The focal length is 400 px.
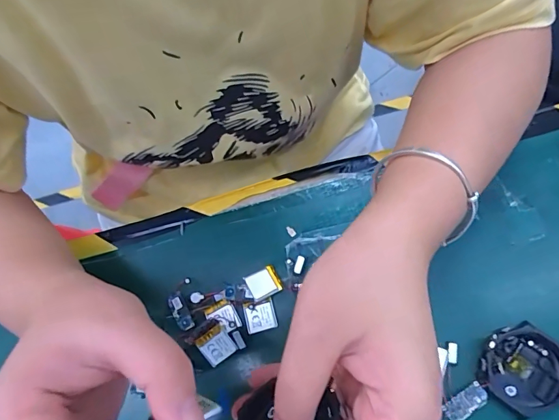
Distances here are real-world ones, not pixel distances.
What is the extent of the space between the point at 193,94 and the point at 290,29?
83 millimetres

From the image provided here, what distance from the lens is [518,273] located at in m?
0.279

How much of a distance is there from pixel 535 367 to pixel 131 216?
428mm

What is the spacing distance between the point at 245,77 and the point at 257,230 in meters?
0.115

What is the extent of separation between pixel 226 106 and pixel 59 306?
0.619 feet

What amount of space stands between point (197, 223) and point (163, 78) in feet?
0.364

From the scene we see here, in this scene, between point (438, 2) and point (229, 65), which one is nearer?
point (438, 2)

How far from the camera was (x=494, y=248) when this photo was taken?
28.8 centimetres

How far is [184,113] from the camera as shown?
0.985 feet

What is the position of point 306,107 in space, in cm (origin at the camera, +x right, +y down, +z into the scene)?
(2.3, -8.7, 33.9)

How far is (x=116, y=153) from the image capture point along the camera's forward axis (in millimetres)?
326

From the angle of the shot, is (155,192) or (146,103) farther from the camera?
(155,192)

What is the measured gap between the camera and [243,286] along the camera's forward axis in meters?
0.293

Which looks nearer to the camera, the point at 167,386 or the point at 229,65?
the point at 167,386

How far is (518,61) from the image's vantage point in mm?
260

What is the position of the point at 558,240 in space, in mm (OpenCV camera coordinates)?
(195, 22, 280)

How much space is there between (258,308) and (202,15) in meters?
0.198

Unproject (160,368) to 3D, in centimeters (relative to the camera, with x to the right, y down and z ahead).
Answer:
(-4.5, 6.0, 15.3)

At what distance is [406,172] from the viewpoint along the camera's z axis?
221 mm

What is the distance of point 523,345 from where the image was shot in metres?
0.261

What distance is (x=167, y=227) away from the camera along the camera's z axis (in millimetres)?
321

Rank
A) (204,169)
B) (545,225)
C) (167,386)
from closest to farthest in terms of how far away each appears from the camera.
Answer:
(167,386), (545,225), (204,169)

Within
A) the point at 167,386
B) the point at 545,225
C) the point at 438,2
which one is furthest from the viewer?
the point at 545,225
